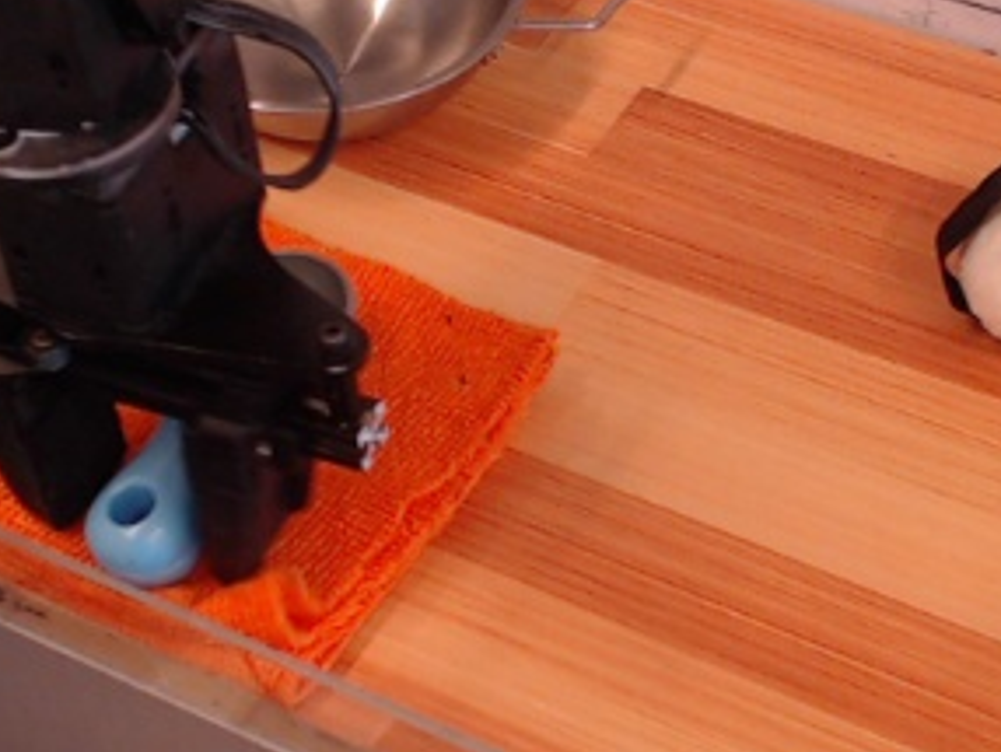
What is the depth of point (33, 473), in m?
0.41
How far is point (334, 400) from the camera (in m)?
0.38
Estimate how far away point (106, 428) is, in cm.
43.6
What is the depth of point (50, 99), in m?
0.34
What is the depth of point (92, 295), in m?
0.37
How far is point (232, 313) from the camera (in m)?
0.38
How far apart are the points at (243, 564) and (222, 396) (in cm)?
4.1
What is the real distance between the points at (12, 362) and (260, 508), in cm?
5.5
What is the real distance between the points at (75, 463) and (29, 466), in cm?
1.6
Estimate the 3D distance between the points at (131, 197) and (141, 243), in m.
0.01
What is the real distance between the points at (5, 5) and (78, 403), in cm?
11.6
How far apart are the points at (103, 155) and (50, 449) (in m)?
0.10
